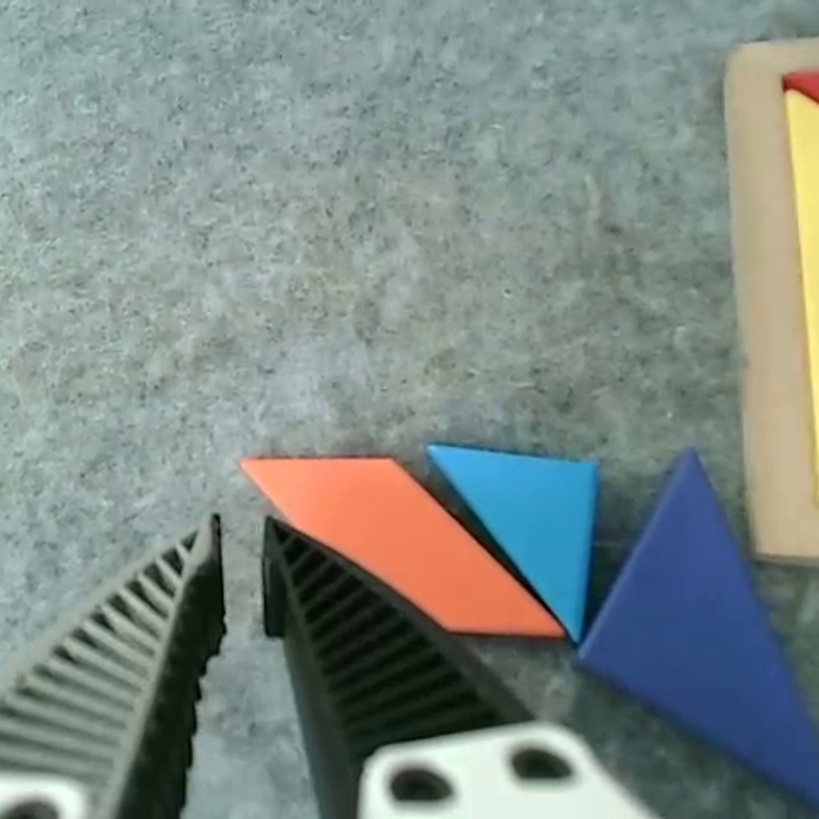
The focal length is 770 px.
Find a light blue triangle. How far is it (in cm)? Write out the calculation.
Pixel: (528, 514)
Edges: (499, 546), (598, 468)
Apparent size = sqrt((598 - 499)**2 + (546 - 468)**2) = 126 px
Physical size ~ 2.4 cm
Distance from the camera = focal length * physical size / apparent size = 770 * 2.4 / 126 = 14.7 cm
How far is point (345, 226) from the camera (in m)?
0.190
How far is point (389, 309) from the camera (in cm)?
18.0
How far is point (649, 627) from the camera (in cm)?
14.1
